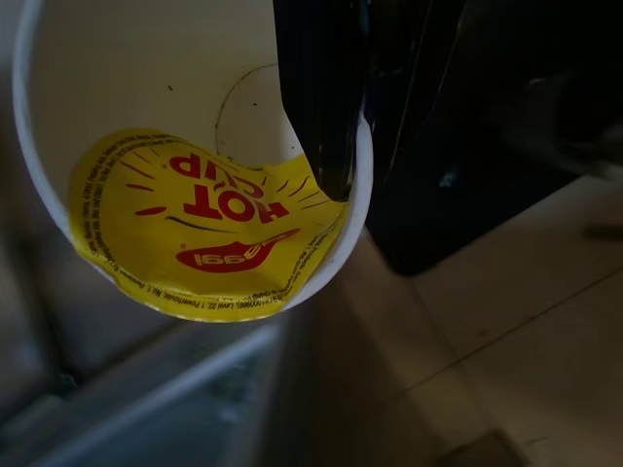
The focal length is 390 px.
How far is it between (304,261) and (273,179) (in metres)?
0.060

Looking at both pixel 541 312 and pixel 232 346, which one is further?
pixel 541 312

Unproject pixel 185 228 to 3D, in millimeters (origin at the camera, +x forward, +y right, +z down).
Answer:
(109, -35, -4)

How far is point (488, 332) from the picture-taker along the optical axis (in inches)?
27.16

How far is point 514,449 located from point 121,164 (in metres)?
0.811

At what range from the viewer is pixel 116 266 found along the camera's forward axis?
0.274ft

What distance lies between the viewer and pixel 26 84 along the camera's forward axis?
0.091m

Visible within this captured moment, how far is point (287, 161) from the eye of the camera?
0.160 m

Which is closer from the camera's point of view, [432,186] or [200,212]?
[200,212]

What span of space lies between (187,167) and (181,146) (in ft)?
0.039

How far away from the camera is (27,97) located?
9.1 centimetres

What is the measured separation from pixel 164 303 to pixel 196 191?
51 mm

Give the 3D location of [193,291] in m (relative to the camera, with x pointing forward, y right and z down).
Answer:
(0.087, -0.026, 0.011)

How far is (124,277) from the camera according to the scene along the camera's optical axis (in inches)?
3.24

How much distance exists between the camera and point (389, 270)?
2.177ft

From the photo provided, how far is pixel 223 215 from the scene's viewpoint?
121 millimetres

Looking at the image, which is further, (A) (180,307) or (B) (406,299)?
(B) (406,299)
